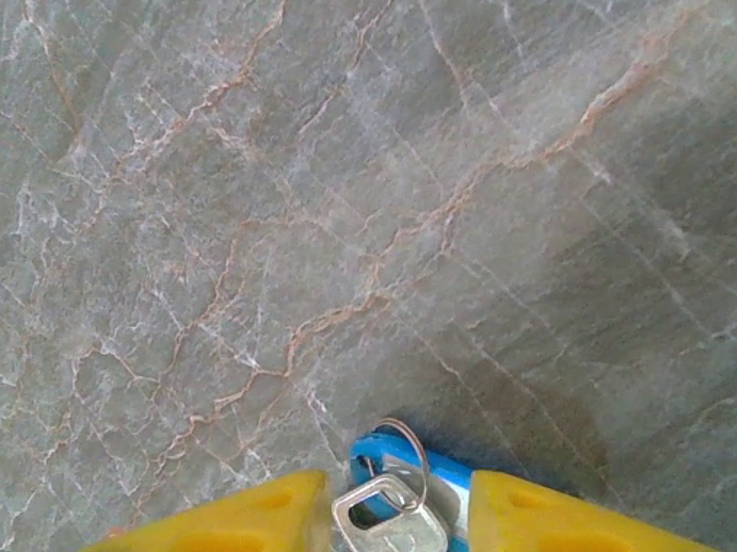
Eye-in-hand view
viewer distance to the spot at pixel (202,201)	129 mm.
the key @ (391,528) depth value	116 mm.
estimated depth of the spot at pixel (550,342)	95 mm.
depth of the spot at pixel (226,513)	75 mm.
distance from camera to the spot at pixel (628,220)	87 mm.
